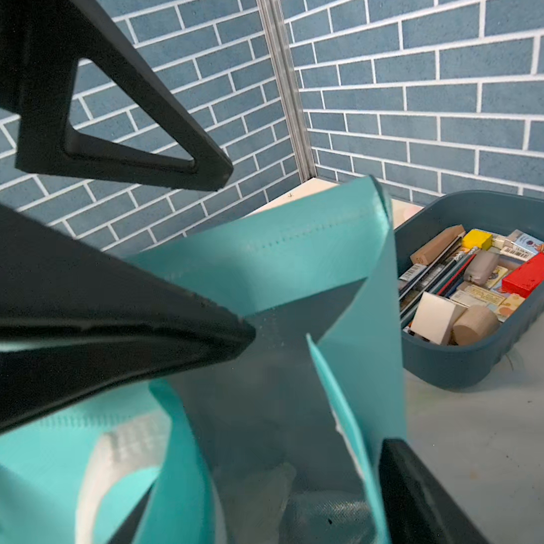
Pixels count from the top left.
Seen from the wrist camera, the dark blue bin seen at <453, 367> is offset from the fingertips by 13.9 cm to the right.
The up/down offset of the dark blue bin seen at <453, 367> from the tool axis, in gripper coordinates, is 10.9 cm down.
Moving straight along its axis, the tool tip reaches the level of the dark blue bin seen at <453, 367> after 15.2 cm.
